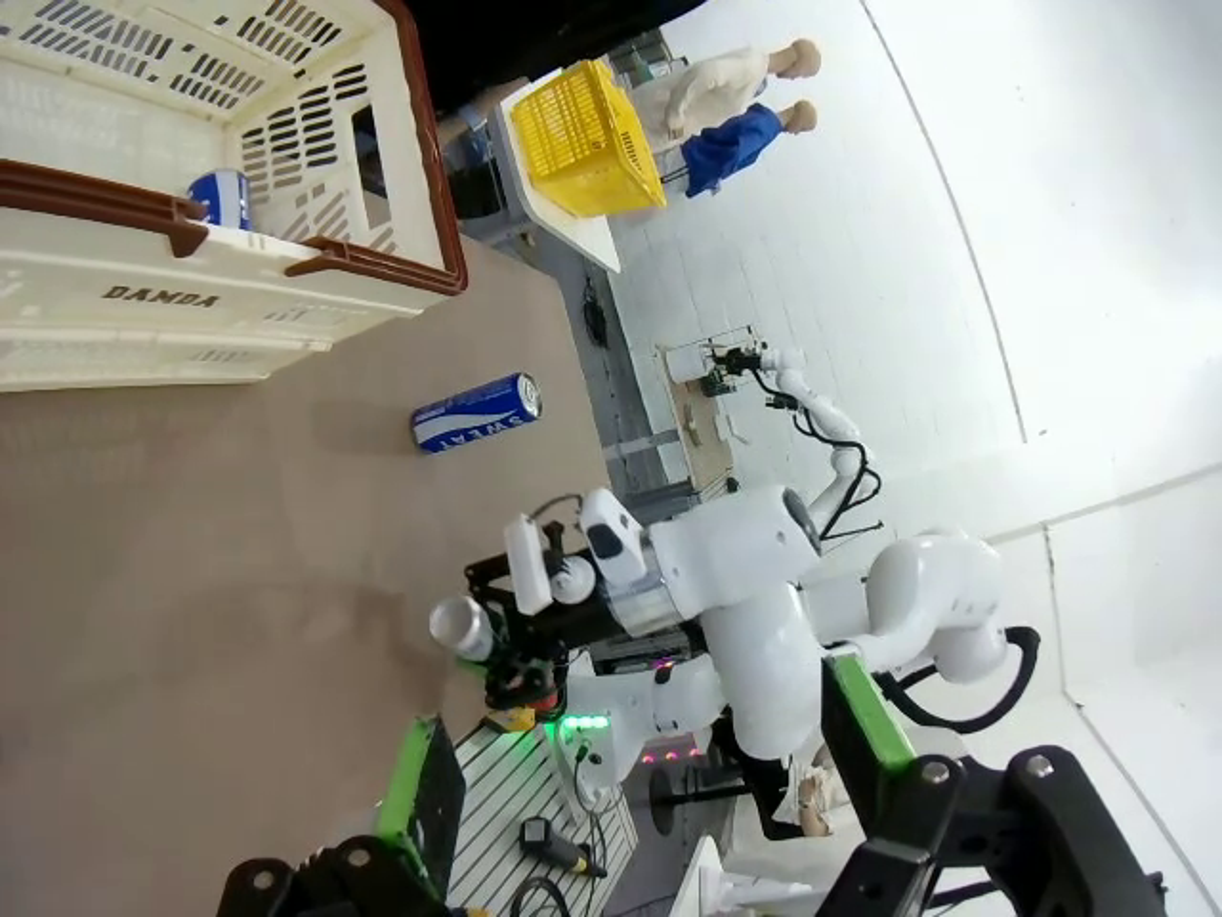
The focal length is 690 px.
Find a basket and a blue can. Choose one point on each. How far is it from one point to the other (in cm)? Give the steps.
Basket: pixel (134, 96), depth ≈ 40.1 cm
Blue can: pixel (503, 405), depth ≈ 69.1 cm
Gap in the image plane ≈ 35.5 cm
Depth gap = 69.1 - 40.1 = 29.0 cm
Total distance = sqrt(gap in the image plane^2 + depth gap^2) = sqrt(35.5^2 + 29.0^2) = 45.8 cm
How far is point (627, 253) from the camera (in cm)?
443.0
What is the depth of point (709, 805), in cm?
396.2
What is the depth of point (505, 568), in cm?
61.0
